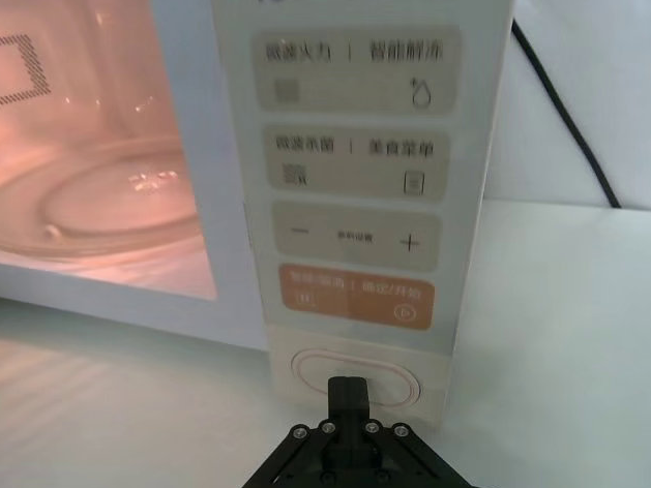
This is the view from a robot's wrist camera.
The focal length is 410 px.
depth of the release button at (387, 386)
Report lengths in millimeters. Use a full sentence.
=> Judging by eye, the release button at (387, 386) is 174 mm from the camera.
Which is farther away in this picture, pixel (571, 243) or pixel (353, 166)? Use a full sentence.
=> Between pixel (571, 243) and pixel (353, 166), the more distant from the lens is pixel (571, 243).
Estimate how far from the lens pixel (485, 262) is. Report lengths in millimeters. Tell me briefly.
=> Looking through the camera, pixel (485, 262) is about 329 mm away.
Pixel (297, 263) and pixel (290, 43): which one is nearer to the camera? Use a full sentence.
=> Between pixel (297, 263) and pixel (290, 43), the lens is nearest to pixel (290, 43).
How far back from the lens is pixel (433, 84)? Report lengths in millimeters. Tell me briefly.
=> In camera coordinates, pixel (433, 84) has a depth of 110 mm.
